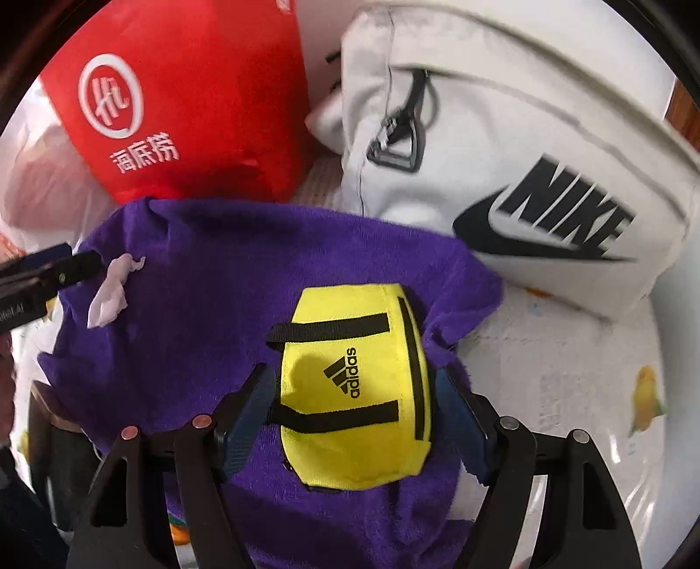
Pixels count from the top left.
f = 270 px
Operator: Distance of the fruit-print tablecloth at [569, 372] relative to the spot at [435, 284] (centimetres)? Tell me briefly.
Robot: Approximately 12.7 cm.
Operator: What's the length of the vector from the white Nike bag at [525, 153] to the spot at [423, 116] (centimetres)? Tell me briefly.
Robot: I get 5.9 cm.
Operator: How far is the white Nike bag at [525, 153] from where the picture was taken (centimetres)? Tell me briefly.
Robot: I'd estimate 10.4 cm.
